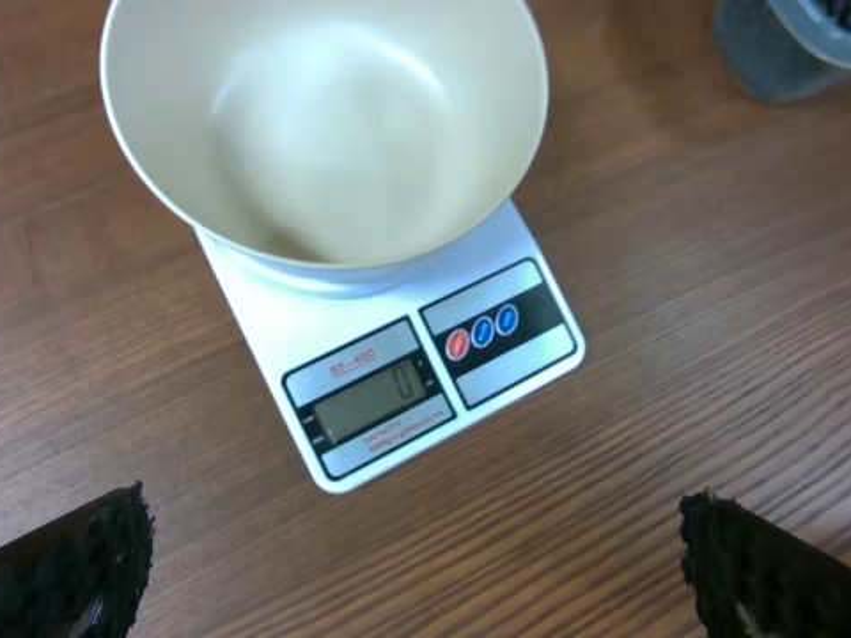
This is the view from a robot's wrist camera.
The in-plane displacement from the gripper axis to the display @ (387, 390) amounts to 20 mm to the left and 80 mm down.
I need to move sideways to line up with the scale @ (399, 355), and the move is 15 mm to the left.
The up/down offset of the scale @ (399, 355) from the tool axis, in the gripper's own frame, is 66 mm down.
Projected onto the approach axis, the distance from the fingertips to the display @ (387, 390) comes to 163 mm.
